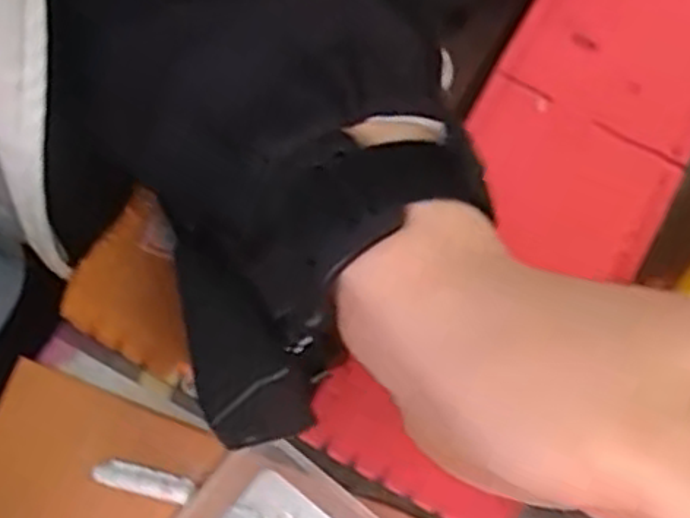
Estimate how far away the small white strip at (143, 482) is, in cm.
31.7
